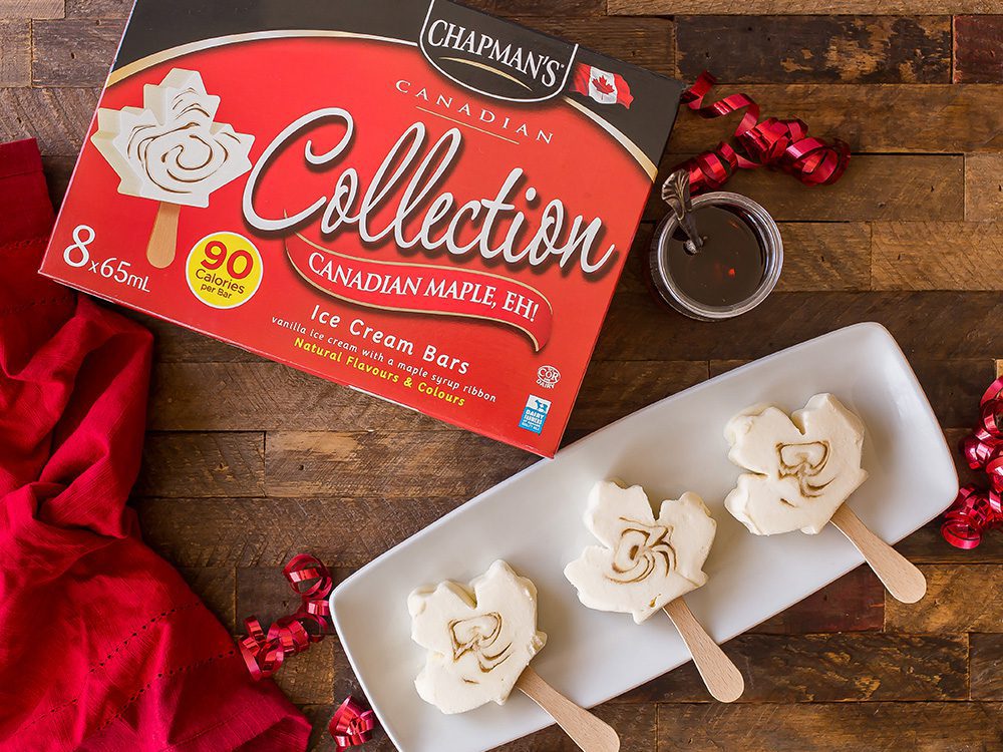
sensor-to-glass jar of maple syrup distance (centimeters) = 44.1
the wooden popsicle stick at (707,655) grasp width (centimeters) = 1.4
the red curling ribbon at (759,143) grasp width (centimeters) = 3.7
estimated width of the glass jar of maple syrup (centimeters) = 5.9
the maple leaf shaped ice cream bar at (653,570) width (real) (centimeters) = 6.3
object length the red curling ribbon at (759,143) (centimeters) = 7.8
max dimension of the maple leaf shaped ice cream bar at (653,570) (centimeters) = 10.9
